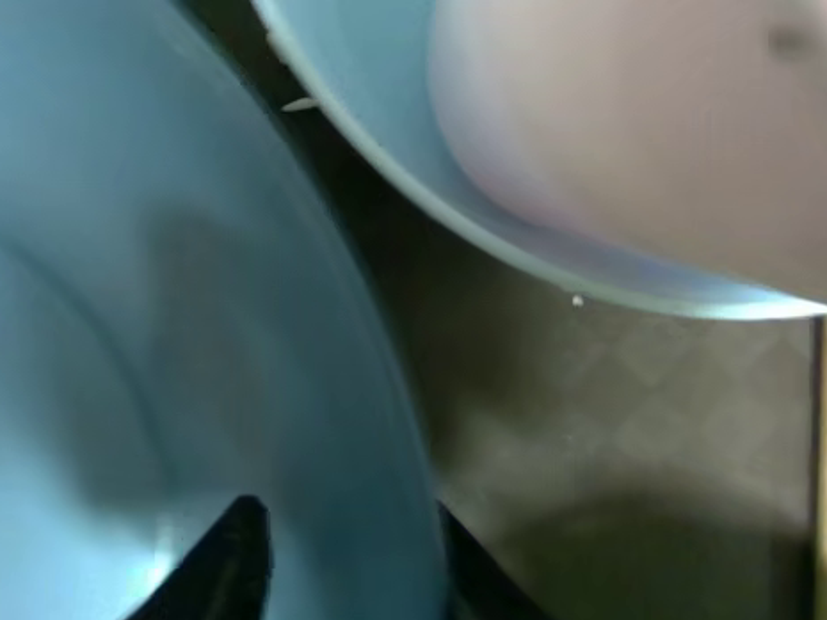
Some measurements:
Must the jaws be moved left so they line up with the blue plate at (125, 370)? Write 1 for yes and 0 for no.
1

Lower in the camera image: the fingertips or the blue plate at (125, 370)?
The fingertips.

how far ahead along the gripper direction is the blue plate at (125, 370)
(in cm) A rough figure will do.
About 3 cm.

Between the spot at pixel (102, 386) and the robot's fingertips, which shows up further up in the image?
The spot at pixel (102, 386).

